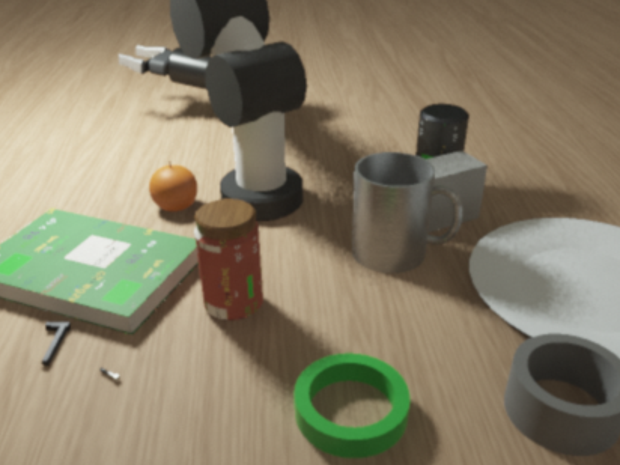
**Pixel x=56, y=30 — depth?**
168.4 centimeters

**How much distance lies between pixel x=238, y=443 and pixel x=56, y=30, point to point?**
150.1 centimeters

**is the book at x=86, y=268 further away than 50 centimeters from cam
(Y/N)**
Y

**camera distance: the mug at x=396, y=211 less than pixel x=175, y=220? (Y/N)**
Y

